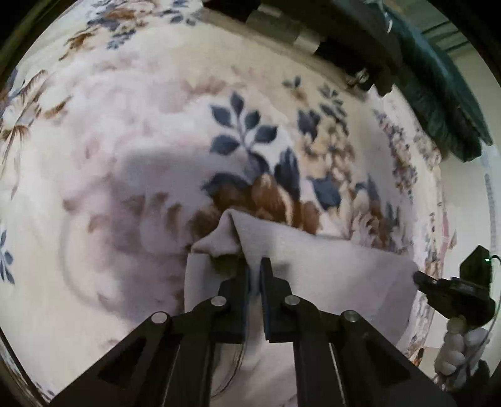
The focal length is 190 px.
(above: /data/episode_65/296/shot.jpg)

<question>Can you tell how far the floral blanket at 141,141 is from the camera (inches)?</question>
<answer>Depth: 4.7 inches.</answer>
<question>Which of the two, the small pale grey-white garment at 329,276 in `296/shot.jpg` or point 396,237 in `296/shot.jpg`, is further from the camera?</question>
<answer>point 396,237 in `296/shot.jpg`</answer>
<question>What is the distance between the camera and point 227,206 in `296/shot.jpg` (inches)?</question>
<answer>5.7 inches.</answer>
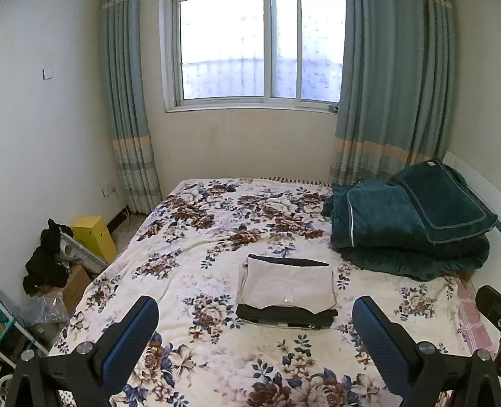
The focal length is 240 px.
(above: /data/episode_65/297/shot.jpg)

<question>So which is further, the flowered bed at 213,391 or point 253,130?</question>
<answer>Point 253,130, I'd say.</answer>
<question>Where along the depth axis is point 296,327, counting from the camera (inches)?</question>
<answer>That's 27.3 inches.</answer>
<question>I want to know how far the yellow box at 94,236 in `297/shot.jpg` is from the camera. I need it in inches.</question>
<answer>Its depth is about 58.1 inches.</answer>
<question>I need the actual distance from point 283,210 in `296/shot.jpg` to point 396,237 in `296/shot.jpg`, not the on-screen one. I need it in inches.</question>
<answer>It comes to 10.1 inches.</answer>
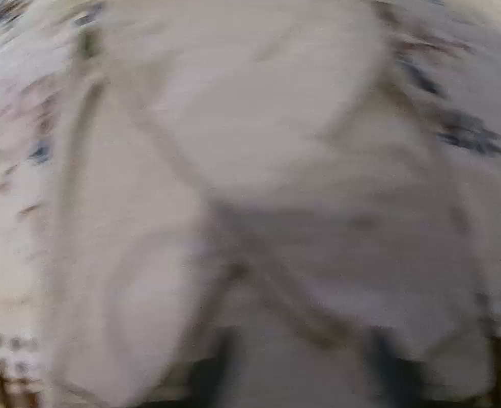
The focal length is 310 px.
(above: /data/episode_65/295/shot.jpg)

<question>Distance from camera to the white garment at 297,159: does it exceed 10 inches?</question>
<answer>nope</answer>
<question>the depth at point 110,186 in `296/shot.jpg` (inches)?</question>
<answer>Around 4.2 inches.</answer>
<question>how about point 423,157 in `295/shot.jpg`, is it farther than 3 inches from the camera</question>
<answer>yep</answer>
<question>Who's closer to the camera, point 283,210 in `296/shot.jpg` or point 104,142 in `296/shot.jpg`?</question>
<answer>I'd say point 104,142 in `296/shot.jpg`.</answer>
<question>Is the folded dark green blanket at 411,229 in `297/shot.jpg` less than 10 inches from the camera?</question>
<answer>nope</answer>
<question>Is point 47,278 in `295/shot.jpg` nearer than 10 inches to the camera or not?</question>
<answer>yep</answer>
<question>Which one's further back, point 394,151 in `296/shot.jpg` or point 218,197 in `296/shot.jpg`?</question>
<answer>Farther: point 394,151 in `296/shot.jpg`</answer>
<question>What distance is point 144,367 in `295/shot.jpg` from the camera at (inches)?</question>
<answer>Depth: 5.9 inches.</answer>
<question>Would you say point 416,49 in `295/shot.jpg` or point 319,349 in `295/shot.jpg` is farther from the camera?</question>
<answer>It's point 416,49 in `295/shot.jpg`.</answer>
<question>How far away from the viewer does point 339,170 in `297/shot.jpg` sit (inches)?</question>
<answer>Close to 66.2 inches.</answer>
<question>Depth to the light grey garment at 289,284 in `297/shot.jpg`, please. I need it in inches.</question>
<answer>I'd say 28.4 inches.</answer>
